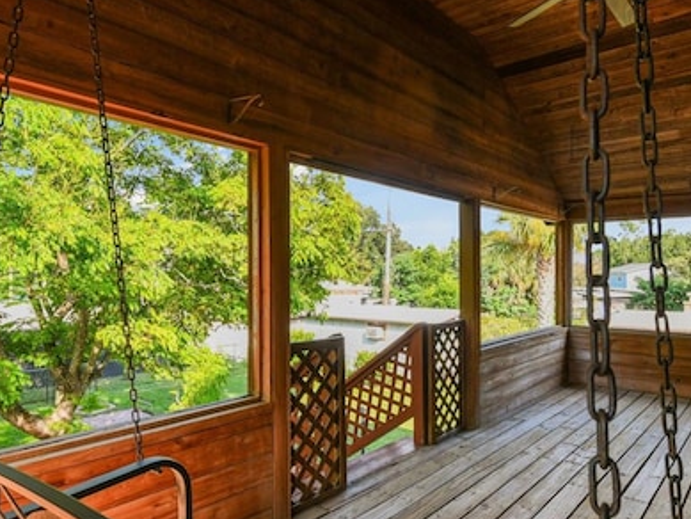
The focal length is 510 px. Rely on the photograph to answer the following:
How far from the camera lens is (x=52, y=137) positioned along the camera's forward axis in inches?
107

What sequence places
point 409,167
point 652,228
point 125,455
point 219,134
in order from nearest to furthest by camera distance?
point 652,228, point 125,455, point 219,134, point 409,167

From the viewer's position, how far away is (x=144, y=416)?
8.03 feet

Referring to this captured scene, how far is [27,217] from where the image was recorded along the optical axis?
2.66 meters

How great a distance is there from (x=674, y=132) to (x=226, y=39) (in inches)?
180

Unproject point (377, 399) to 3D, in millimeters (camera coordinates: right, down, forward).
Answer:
(271, 1164, 4173)

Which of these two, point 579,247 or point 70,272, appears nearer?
point 70,272

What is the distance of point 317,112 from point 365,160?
1.65 ft

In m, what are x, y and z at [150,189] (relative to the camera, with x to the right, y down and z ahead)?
(-1.18, -0.42, 3.11)

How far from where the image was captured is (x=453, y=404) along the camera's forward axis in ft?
14.7

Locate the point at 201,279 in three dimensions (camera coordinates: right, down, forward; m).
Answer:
(-0.91, 0.13, 3.23)

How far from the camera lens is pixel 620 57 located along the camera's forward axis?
178 inches

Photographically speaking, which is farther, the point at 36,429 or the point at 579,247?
the point at 579,247

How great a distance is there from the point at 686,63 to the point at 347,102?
3.24 m

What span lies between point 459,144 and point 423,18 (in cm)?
104

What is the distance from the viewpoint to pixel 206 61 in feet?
8.38

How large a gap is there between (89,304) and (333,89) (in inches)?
75.7

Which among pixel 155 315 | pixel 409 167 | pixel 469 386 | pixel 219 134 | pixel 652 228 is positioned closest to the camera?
pixel 652 228

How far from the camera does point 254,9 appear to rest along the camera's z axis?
9.12 ft

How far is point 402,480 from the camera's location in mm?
3443

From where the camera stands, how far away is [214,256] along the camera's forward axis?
3206 millimetres

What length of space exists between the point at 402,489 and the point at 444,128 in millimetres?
2796
